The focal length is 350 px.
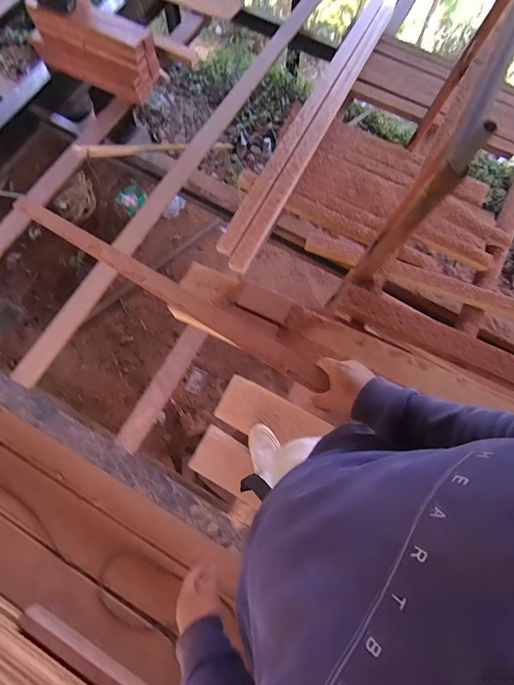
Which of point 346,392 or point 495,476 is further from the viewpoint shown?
point 346,392

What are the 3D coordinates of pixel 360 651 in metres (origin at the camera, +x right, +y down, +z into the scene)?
(0.060, 0.180, 0.205)

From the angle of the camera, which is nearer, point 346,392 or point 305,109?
point 346,392

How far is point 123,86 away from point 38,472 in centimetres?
194.6

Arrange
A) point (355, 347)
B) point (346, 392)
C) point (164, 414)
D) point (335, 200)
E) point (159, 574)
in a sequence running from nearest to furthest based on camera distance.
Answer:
point (346, 392) → point (355, 347) → point (159, 574) → point (335, 200) → point (164, 414)

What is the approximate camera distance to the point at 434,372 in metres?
0.847

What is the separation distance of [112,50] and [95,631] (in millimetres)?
2558

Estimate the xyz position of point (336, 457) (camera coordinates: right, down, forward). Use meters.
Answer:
(0.096, 0.140, 0.426)

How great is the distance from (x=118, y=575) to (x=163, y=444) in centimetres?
92.7

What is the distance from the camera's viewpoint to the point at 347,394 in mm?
535

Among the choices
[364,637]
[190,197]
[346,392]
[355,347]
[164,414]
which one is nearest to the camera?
[364,637]

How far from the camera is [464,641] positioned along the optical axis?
174 mm

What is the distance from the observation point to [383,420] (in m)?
0.506

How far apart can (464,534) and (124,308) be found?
2461 mm

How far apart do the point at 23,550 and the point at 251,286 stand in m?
1.348

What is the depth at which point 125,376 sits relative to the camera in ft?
7.587

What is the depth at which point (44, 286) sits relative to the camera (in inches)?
95.71

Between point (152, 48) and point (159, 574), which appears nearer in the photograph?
point (159, 574)

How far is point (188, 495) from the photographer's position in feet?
4.314

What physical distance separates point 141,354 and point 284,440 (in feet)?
4.682

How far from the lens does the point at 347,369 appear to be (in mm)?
548

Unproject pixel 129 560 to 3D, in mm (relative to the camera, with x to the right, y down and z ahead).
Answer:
(-484, 829, 1332)

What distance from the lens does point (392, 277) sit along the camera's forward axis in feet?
5.466
